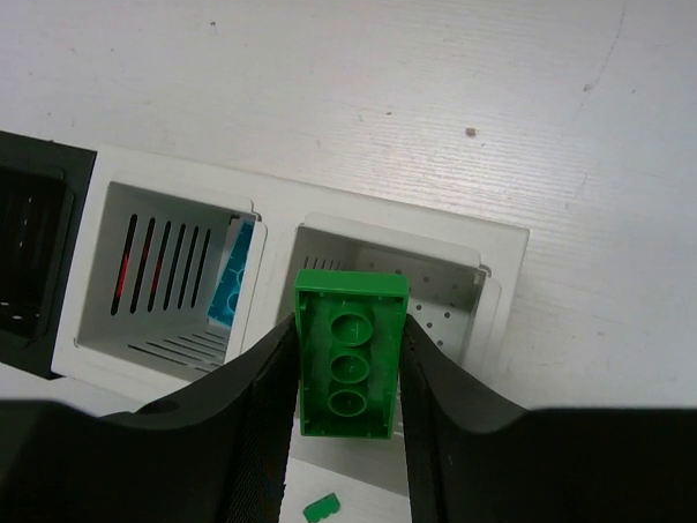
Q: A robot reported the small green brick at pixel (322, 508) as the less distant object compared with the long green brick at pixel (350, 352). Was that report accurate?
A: No
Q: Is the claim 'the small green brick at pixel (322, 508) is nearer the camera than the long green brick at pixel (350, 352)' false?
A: Yes
